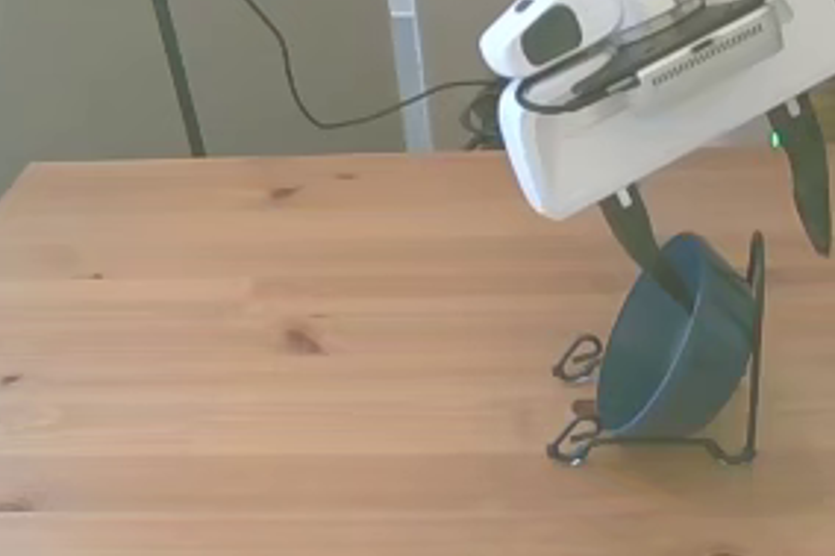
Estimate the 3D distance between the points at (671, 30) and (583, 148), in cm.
7.6
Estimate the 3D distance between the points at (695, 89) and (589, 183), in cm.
7.6
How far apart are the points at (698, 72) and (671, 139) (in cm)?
3.9
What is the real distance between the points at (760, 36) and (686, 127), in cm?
6.3
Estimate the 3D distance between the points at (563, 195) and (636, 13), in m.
0.104
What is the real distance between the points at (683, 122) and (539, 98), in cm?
8.3
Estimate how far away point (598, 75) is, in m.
0.603
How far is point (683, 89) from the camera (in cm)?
61.7
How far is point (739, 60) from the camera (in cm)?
62.1
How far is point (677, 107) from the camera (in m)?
0.618
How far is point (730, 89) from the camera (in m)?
0.623
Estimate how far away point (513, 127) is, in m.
0.595
